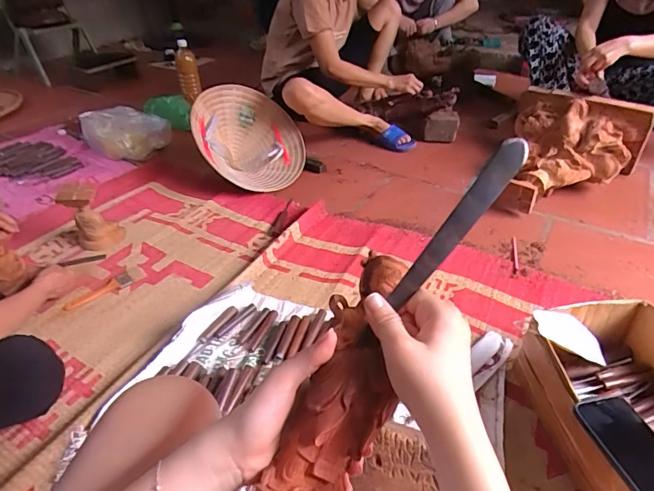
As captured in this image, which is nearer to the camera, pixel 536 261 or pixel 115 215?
pixel 536 261

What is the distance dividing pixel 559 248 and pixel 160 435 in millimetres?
1104

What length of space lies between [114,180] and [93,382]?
0.761m

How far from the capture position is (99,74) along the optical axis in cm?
201.6

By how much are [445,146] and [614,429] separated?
4.127 feet

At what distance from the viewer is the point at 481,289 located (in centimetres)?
104.9

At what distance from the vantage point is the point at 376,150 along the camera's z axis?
1.639m

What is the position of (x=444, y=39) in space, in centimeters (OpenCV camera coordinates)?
(59.4, -104.0, 219.9)

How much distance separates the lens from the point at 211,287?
102.8 centimetres

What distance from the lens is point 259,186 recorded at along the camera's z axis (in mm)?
1378

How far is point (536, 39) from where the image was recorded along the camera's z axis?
1.659 metres

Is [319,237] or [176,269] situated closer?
[176,269]

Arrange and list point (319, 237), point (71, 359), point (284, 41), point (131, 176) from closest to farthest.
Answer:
point (71, 359) < point (319, 237) < point (131, 176) < point (284, 41)

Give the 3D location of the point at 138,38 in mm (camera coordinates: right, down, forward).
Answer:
(-1085, -1193, 2501)

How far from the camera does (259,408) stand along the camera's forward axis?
1.019 feet

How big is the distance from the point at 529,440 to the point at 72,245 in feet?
3.708

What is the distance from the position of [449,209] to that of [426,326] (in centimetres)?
103.5

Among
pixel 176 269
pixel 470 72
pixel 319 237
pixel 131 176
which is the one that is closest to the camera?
pixel 176 269

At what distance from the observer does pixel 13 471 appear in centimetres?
68.3

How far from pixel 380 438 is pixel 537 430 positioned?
0.948 feet

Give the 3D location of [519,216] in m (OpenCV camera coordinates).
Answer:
(0.561, -0.085, 1.271)

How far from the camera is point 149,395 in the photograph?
0.399m

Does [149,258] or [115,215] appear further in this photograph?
[115,215]
